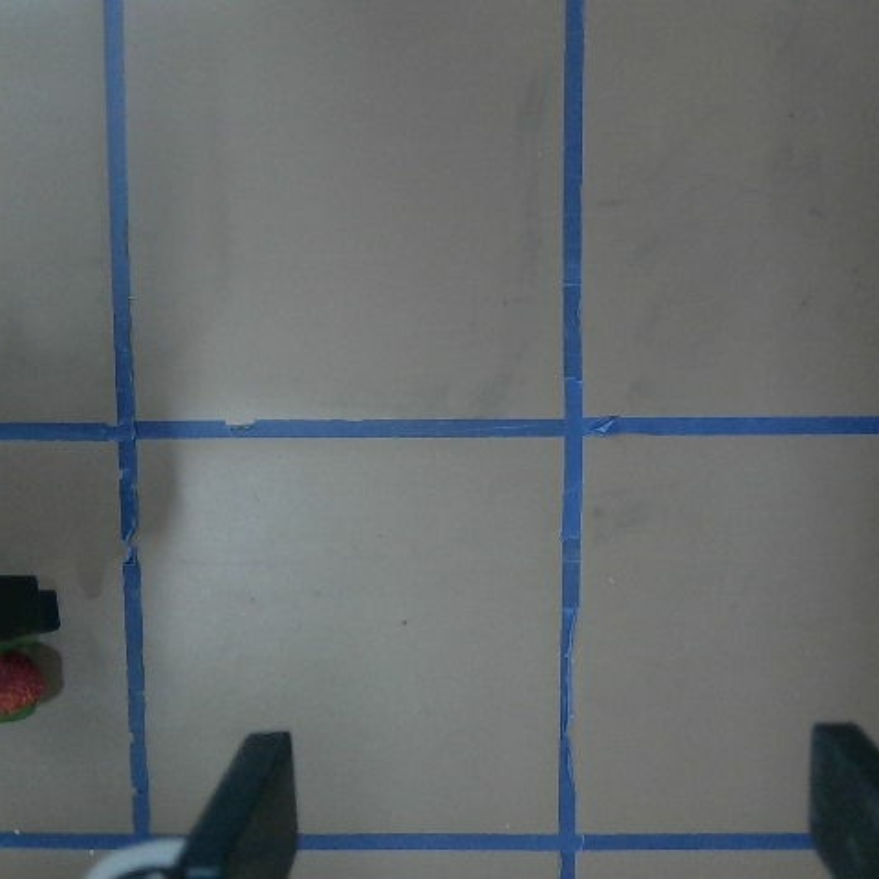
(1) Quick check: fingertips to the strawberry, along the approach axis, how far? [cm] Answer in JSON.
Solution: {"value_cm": 27.7}
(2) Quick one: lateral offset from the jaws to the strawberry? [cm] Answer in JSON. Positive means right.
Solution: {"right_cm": -26.6}
